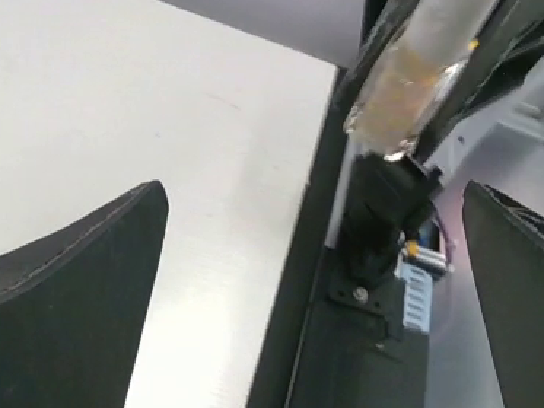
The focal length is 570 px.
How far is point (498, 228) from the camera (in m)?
0.121
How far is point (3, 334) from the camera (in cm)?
7.4
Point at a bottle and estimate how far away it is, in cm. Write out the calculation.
Location: (432, 54)
Edge pixels: (403, 30), (463, 66)
Size in pixels = √((463 − 403)² + (66 − 30)²) = 70 px
True size ≈ 1.8 cm
Depth = focal length × true size / size in pixels = 570 × 1.8 / 70 = 14.7 cm
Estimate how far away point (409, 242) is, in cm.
66.6
